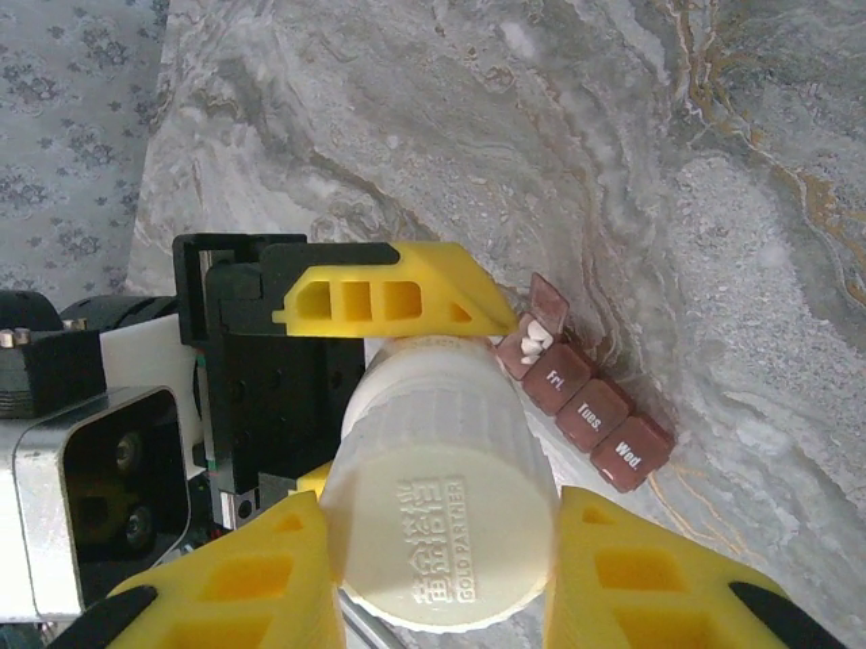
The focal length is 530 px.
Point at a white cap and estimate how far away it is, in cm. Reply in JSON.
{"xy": [440, 503], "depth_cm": 8.1}
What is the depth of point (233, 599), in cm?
6.7
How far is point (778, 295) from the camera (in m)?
0.262
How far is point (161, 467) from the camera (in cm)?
13.0
